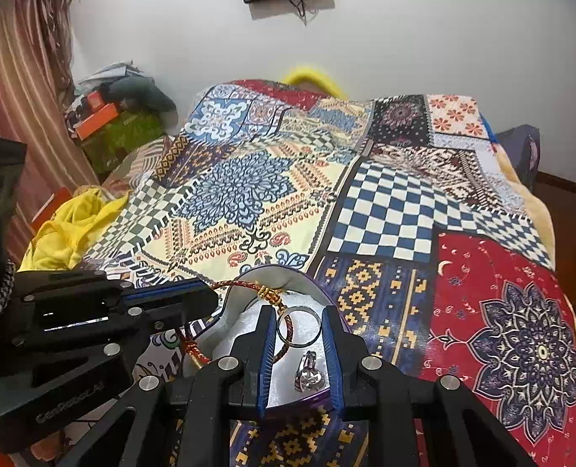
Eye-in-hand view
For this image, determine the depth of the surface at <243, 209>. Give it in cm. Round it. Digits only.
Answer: 24
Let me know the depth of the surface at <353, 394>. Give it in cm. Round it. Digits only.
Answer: 6
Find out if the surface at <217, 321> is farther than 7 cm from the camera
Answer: yes
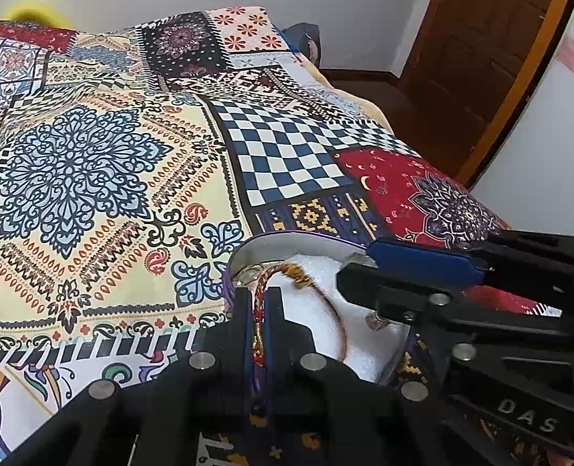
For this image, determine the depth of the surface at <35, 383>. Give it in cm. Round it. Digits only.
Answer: 10
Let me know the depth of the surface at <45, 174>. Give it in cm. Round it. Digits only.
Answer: 17
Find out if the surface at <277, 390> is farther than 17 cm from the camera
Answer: no
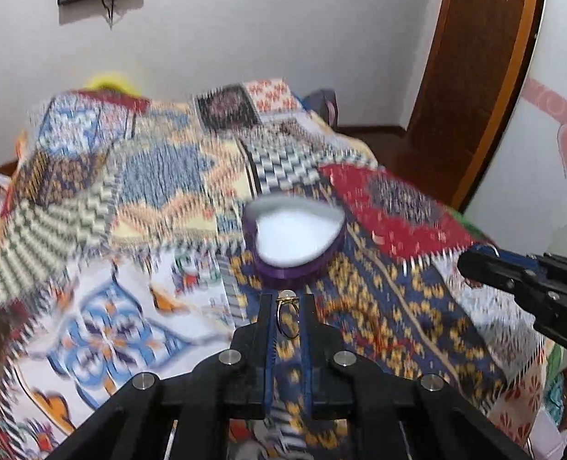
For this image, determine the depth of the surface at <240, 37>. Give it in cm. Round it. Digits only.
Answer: 116
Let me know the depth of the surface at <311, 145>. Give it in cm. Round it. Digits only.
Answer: 54
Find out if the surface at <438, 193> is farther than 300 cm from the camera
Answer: no
